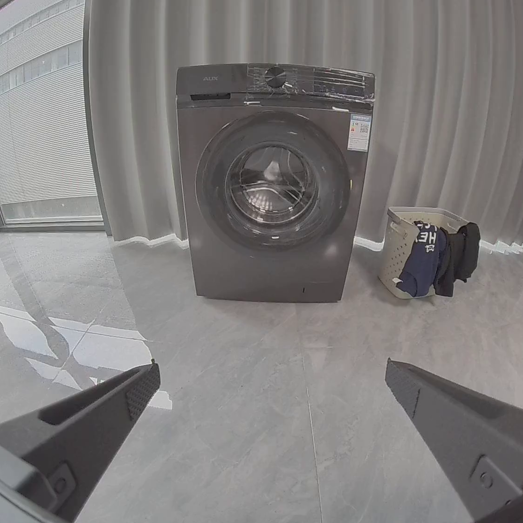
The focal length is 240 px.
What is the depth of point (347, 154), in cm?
69.9
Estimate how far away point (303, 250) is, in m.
0.851
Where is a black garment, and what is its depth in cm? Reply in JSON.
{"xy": [462, 256], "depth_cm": 85.9}
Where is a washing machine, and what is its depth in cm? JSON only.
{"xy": [272, 139], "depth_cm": 69.0}
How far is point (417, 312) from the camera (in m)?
0.910
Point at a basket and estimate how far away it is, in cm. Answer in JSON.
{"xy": [400, 228], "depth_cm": 92.4}
